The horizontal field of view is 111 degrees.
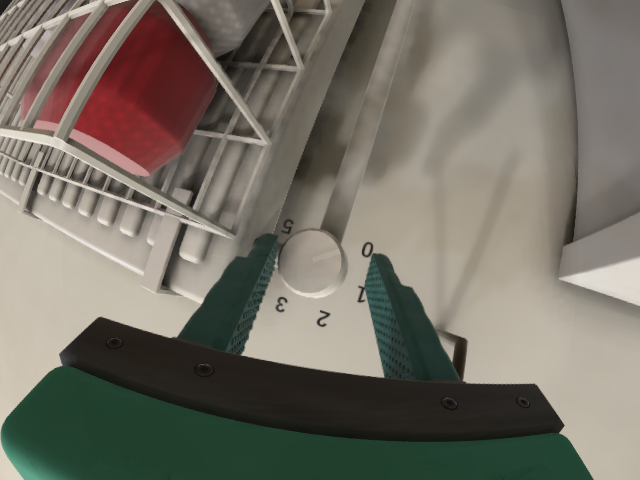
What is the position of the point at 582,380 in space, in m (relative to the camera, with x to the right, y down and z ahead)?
(0.239, 0.128, 0.213)

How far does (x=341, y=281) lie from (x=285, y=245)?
1.60 inches

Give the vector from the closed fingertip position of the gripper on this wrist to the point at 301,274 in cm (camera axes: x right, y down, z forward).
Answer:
(-1.3, 0.7, -1.3)

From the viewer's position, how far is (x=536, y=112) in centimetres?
27.3

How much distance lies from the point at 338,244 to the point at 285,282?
3.9 cm

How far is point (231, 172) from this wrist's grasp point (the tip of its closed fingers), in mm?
86

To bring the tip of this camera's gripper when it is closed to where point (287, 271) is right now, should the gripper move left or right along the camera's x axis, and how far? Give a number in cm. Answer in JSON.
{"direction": "left", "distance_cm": 2.1}

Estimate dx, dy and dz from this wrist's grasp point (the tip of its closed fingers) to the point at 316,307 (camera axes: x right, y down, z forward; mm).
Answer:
(-5, 44, 69)

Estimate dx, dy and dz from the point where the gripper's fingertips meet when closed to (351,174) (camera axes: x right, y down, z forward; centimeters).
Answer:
(2.1, -6.0, 1.9)

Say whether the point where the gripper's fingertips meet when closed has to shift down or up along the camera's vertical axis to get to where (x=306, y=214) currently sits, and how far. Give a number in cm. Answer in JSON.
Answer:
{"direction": "up", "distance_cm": 3.7}

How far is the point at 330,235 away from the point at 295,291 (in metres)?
0.040

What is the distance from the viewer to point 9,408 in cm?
33.2

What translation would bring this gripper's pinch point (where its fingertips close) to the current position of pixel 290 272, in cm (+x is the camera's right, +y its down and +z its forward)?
(-1.9, 0.6, -1.2)

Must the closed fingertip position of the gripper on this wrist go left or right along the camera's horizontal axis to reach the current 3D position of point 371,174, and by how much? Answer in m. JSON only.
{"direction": "right", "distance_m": 0.045}

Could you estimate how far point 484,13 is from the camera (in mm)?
310

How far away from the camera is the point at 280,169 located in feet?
0.783

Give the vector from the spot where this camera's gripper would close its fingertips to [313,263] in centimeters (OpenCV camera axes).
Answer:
(-0.5, 0.0, -1.3)

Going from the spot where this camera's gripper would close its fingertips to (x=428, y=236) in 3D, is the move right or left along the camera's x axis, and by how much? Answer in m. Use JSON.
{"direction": "right", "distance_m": 0.091}

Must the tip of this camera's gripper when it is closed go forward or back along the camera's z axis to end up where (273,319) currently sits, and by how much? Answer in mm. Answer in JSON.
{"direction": "forward", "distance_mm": 74}

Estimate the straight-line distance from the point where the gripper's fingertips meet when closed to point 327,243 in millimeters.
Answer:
17
